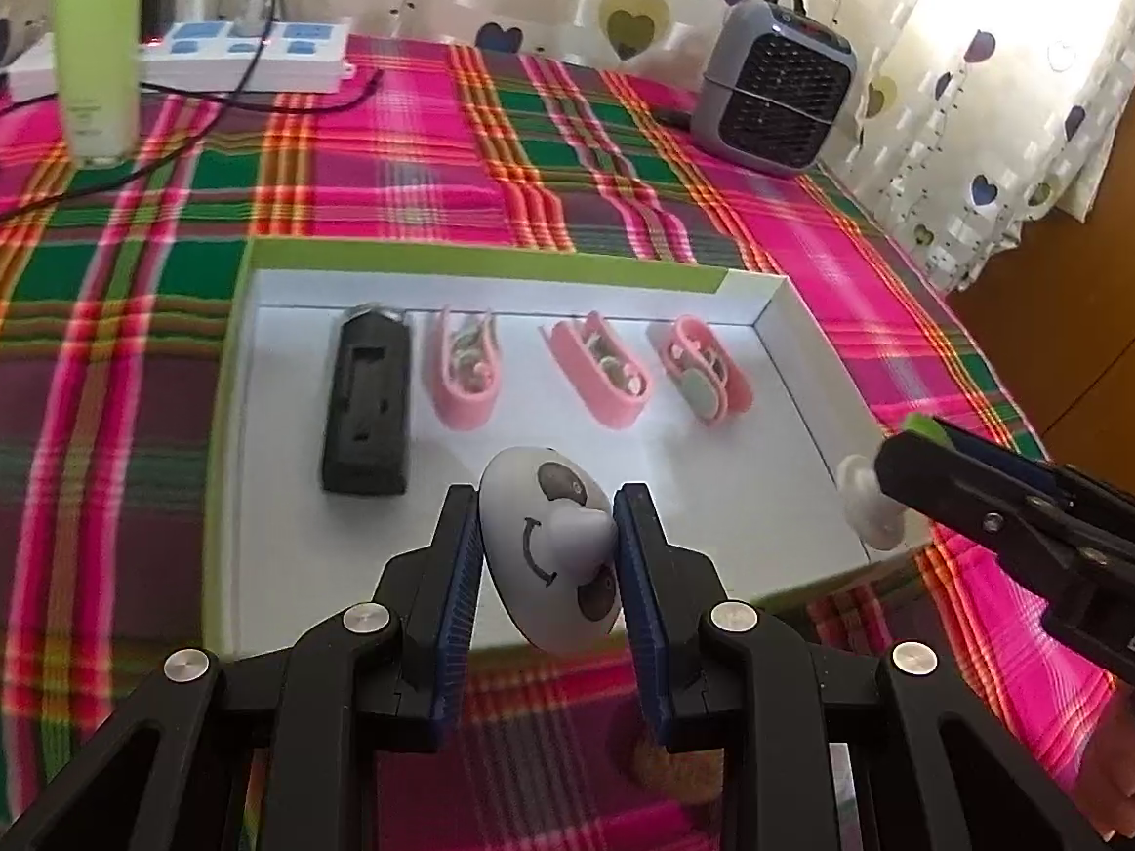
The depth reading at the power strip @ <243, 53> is 32 centimetres.
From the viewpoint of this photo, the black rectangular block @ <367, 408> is 18 centimetres away.
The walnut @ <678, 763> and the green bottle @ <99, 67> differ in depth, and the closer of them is the walnut.
